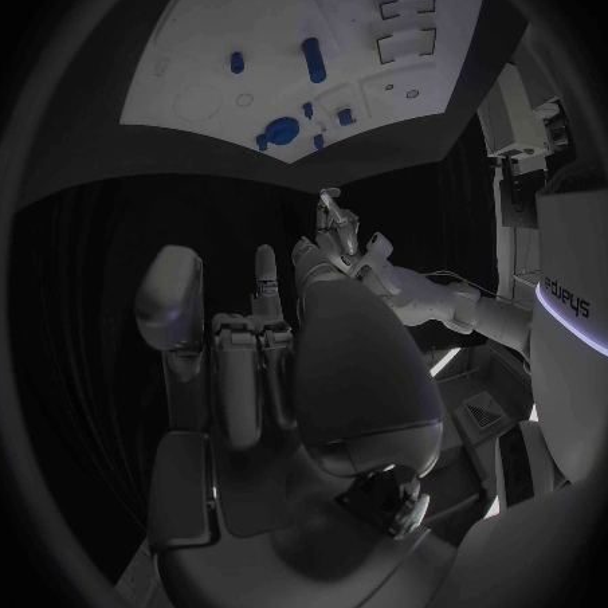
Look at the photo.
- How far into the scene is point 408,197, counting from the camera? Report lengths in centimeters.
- 102.0 cm
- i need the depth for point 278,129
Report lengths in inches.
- 9.6 in
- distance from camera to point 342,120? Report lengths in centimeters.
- 23.6 cm
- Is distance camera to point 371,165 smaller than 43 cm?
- no
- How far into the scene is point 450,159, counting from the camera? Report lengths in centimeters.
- 88.8 cm
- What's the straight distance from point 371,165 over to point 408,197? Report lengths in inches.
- 26.8 in
